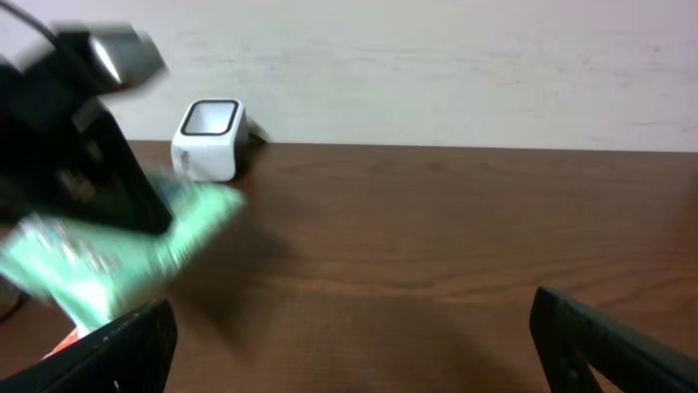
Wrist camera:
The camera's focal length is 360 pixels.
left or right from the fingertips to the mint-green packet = left
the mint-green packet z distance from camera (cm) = 17.9
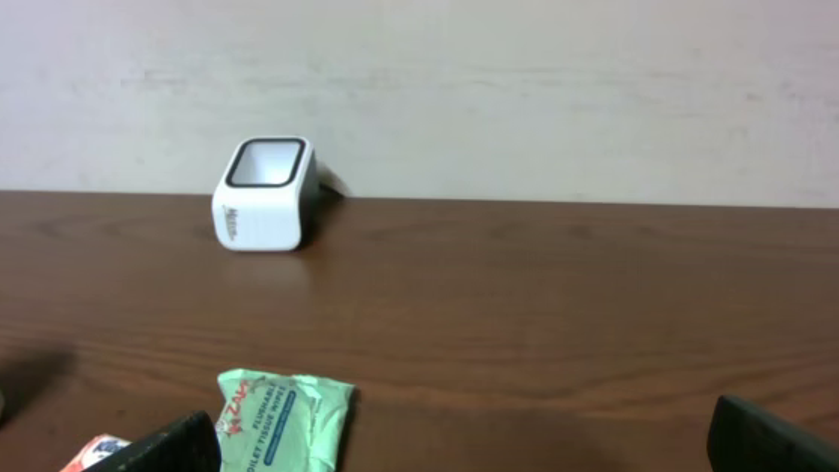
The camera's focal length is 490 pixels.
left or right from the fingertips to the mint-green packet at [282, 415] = left
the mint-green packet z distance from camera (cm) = 26.9
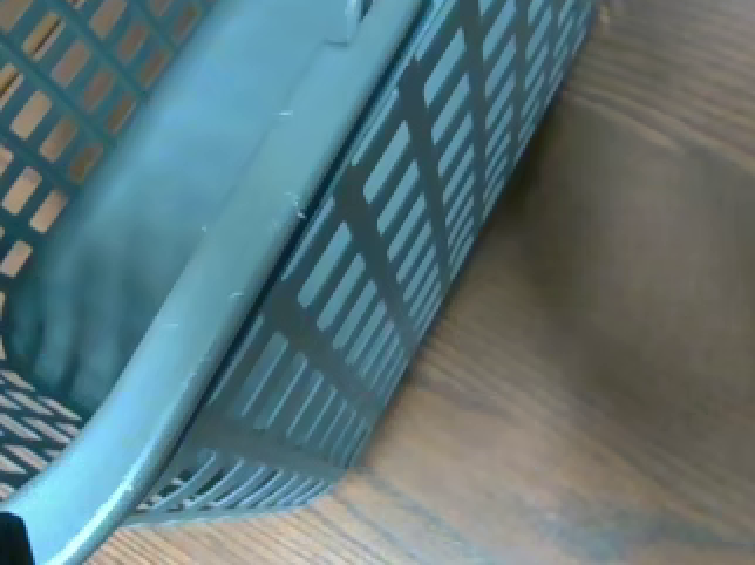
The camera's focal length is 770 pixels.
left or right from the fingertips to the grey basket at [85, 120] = left
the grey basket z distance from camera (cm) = 44.3
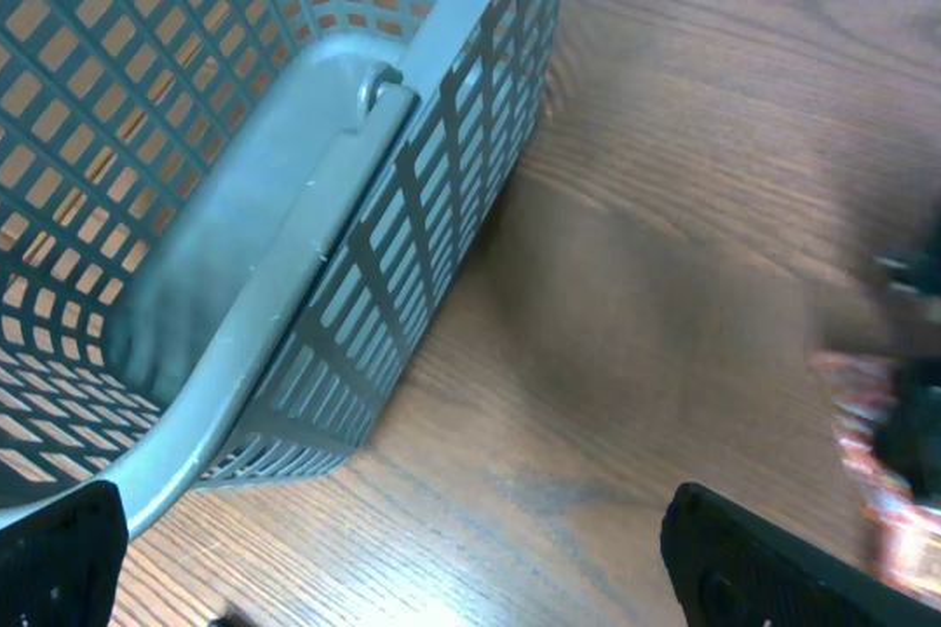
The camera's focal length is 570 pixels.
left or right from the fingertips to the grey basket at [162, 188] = left
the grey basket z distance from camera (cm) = 44.3
